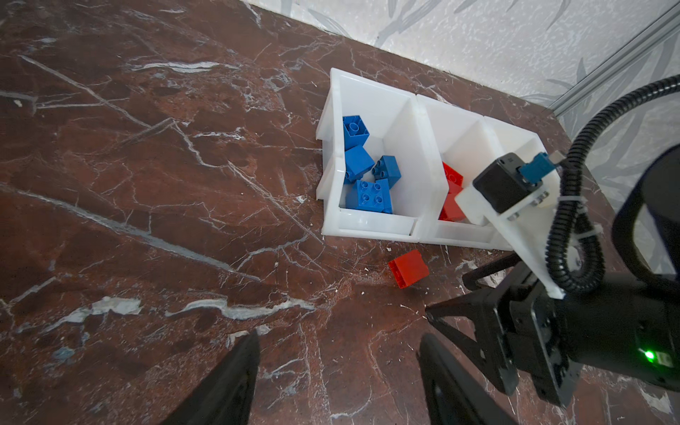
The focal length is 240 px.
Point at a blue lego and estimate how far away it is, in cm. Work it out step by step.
Position in the image: (355, 130)
Endpoints: (355, 115), (357, 145)
Apparent size = sqrt((357 - 355)**2 + (145 - 115)**2) = 30 px
Real size ~ 4.0 cm
Depth = focal length * real size / apparent size = 240 * 4.0 / 30 = 32.0 cm
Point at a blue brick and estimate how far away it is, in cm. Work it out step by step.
Position in the image: (364, 195)
Endpoints: (363, 210), (367, 181)
Apparent size = sqrt((367 - 363)**2 + (210 - 181)**2) = 29 px
Real size ~ 3.2 cm
Depth = focal length * real size / apparent size = 240 * 3.2 / 29 = 26.5 cm
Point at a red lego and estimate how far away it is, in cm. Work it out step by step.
Position in the image: (409, 269)
Endpoints: (394, 276), (423, 261)
Apparent size = sqrt((423 - 394)**2 + (276 - 261)**2) = 33 px
Real size ~ 4.0 cm
Depth = focal length * real size / apparent size = 240 * 4.0 / 33 = 29.1 cm
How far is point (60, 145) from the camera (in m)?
0.226
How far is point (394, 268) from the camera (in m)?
0.286
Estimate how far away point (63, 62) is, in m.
0.261
